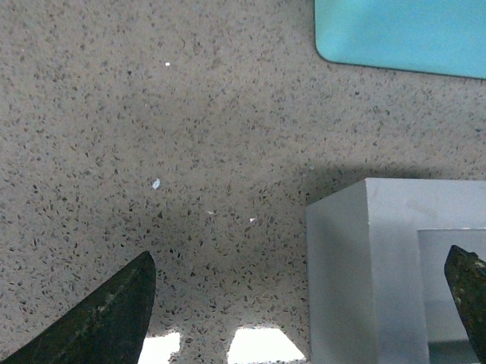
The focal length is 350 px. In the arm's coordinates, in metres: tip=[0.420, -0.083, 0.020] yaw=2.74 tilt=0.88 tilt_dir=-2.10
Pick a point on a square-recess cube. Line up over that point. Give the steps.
Square-recess cube: at (389, 340)
Spot straight below the gripper: (249, 289)
Gap right in the image ≈ 0.039 m
Gap up in the image ≈ -0.023 m
Image right, in the arm's axes = (cos(yaw), sin(yaw)) = (cos(2.74), sin(2.74)) = (-0.920, 0.391)
Image up, in the arm's axes = (-sin(yaw), cos(yaw)) = (-0.391, -0.920)
Move = gap right × image right + gap up × image up = 0.039 × (-0.920, 0.391) + (-0.023) × (-0.391, -0.920) = (-0.027, 0.036) m
Goal = tip + move = (0.420, -0.083) + (-0.027, 0.036) = (0.393, -0.047) m
Length of the move = √((-0.027)² + 0.036²) = 0.045 m
Already lined up (within 0.02 m)? 0.045 ≥ 0.02, so no
